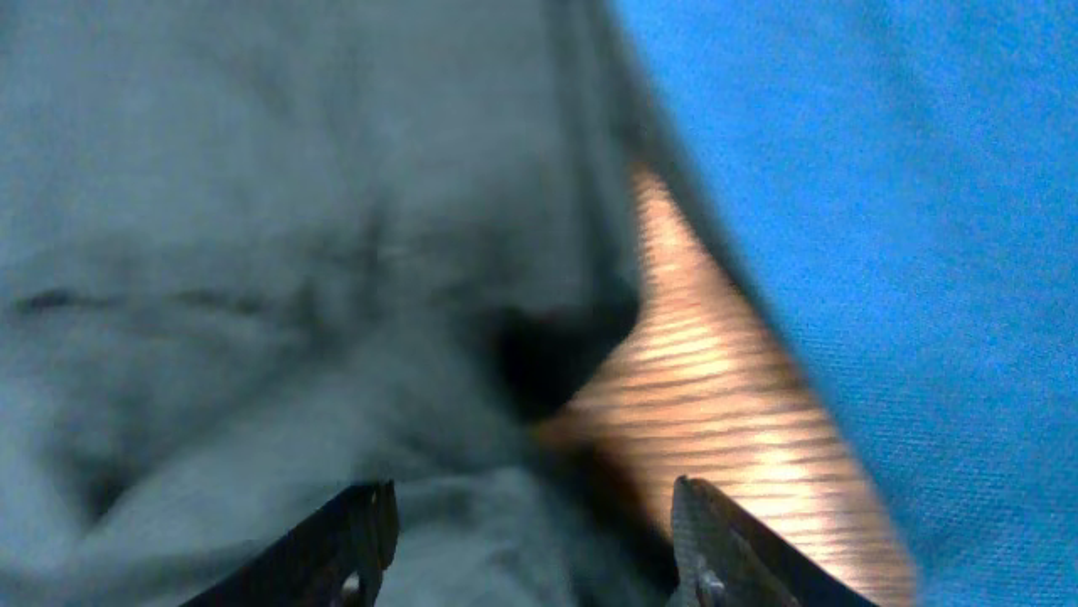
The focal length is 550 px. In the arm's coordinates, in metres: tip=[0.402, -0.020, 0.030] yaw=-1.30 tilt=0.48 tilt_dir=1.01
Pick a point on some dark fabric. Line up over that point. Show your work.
Dark fabric: pixel (253, 253)
Where the gripper would land: (588, 434)
Error right in the picture ≈ -0.104 m
Error up in the picture ≈ 0.043 m
Picture right, in the arm's axes = (cos(yaw), sin(yaw)) = (cos(-1.30), sin(-1.30)) = (0.267, -0.964)
Picture up, in the arm's axes = (-sin(yaw), cos(yaw)) = (0.964, 0.267)
Move = error right × picture right + error up × picture up = -0.104 × (0.267, -0.964) + 0.043 × (0.964, 0.267) = (0.014, 0.112) m
New position = tip + move = (0.402, -0.020) + (0.014, 0.112) = (0.416, 0.092) m
Length of the move = √(0.014² + 0.112²) = 0.113 m
Lined up before the move (within 0.02 m)? 0.113 ≥ 0.02, so no
